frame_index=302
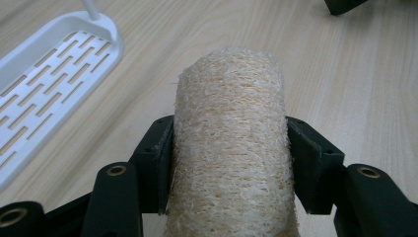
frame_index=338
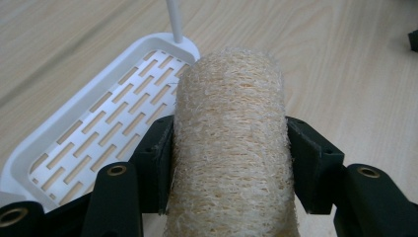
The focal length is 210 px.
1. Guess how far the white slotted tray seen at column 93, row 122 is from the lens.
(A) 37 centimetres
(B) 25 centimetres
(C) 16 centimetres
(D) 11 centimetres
(C)
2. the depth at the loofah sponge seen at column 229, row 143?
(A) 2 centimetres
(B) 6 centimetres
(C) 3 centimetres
(B)
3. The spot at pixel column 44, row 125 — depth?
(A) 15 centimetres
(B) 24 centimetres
(A)
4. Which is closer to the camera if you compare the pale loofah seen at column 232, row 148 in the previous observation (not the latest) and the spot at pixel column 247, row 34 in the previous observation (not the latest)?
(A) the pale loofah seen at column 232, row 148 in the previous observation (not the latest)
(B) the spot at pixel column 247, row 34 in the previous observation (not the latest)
(A)
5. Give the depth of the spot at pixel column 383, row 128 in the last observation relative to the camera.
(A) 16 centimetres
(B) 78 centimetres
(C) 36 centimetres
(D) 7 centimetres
(A)
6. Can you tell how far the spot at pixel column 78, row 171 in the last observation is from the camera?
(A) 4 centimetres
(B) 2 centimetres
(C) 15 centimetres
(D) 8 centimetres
(C)
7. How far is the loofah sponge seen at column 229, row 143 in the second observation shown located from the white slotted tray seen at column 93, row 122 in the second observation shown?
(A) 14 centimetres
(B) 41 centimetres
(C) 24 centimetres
(A)
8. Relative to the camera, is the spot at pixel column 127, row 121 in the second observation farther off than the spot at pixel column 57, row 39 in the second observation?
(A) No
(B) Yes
(A)
